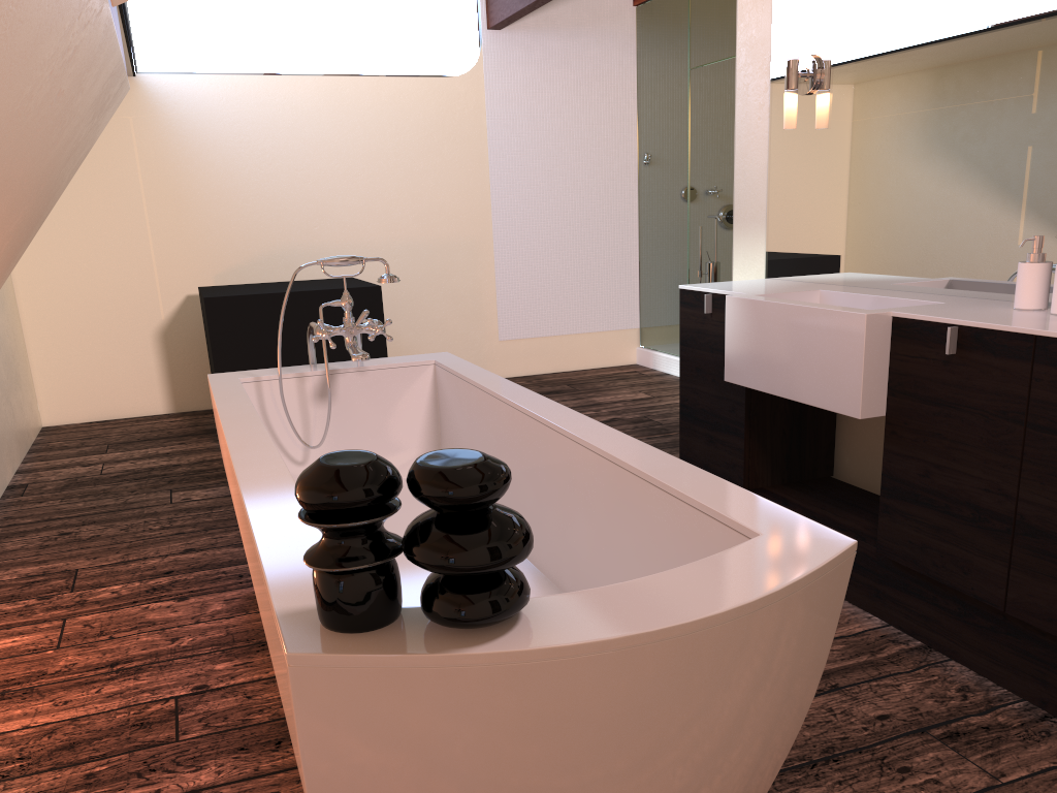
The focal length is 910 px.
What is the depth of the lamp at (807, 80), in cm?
293.5
